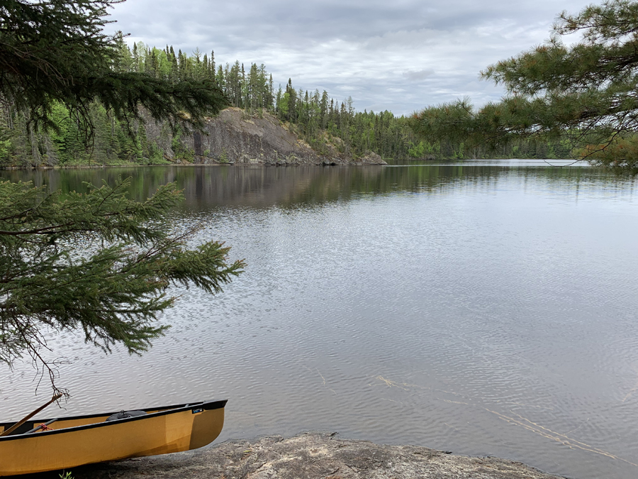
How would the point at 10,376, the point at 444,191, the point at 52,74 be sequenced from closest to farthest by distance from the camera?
the point at 52,74 → the point at 10,376 → the point at 444,191

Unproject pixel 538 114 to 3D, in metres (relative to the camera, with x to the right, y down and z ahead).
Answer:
(3.80, -2.16, 7.47)

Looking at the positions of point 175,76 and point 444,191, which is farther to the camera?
point 444,191

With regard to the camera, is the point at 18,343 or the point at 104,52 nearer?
the point at 104,52

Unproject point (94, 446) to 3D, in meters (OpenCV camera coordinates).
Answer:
(-3.18, 2.92, 6.11)

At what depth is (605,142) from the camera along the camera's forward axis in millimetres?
8305

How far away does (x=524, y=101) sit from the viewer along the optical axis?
7711 millimetres

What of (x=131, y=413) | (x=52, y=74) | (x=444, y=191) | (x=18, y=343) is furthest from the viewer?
(x=444, y=191)

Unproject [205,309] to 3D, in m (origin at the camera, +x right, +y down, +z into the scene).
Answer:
(-3.56, 2.20, 13.51)

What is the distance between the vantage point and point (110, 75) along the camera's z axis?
15.7 ft

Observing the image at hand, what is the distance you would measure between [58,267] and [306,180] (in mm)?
58090

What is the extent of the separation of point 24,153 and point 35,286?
64.4 metres

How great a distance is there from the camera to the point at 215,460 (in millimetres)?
6926

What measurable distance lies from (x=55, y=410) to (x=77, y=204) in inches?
213

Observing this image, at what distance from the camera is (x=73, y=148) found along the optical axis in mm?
67125

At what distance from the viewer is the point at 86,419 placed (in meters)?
6.66

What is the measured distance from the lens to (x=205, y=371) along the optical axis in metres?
10.0

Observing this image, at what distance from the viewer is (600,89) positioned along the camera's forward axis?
24.6ft

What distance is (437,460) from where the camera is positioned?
6938 mm

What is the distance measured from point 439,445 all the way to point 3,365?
10076mm

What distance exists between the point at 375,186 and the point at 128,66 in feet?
168

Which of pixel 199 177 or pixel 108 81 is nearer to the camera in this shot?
pixel 108 81

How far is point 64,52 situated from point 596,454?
32.1ft
